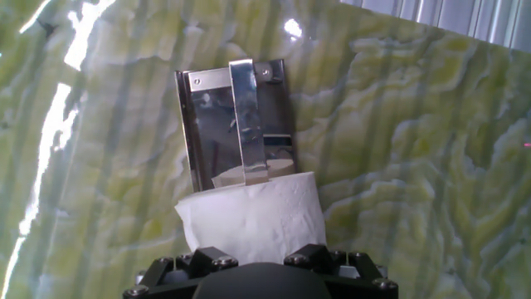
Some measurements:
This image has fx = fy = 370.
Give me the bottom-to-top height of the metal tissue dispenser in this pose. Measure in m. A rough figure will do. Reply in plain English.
The metal tissue dispenser rises 0.08 m from the table.
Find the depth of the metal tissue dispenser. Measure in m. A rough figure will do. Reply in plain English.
Judging by eye, the metal tissue dispenser is 0.28 m from the camera.
